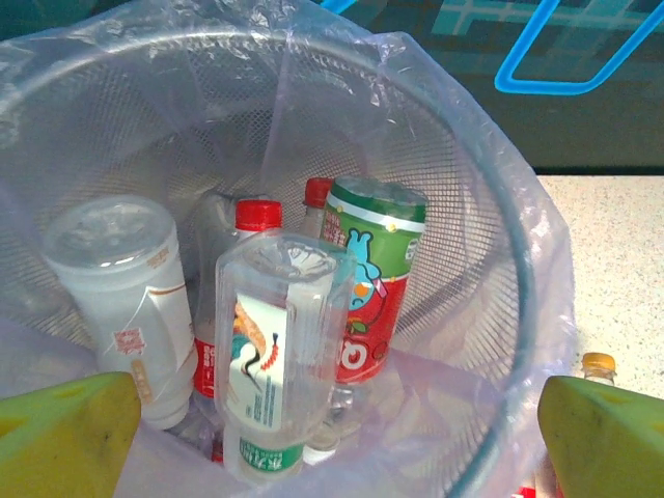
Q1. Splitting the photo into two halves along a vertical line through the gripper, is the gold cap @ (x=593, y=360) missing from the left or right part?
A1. Left

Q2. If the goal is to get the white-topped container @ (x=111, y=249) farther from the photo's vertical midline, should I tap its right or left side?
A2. Right

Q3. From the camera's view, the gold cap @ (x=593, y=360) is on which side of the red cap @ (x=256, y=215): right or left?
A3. Right

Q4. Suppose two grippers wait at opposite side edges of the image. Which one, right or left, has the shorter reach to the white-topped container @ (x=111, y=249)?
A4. Left

